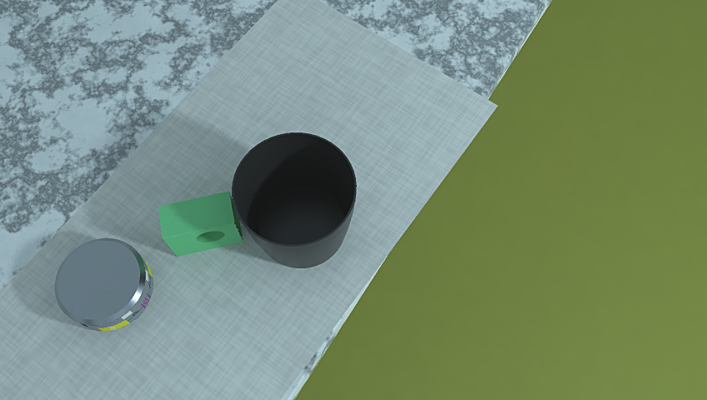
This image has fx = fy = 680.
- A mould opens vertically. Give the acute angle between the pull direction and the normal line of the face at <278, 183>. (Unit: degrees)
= 82
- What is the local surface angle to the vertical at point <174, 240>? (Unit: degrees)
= 1
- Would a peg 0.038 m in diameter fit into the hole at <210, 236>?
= Nope
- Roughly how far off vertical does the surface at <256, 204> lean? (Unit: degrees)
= 8
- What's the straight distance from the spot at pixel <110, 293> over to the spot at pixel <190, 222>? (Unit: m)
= 0.098
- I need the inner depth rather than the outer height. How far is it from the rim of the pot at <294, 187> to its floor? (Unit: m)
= 0.093
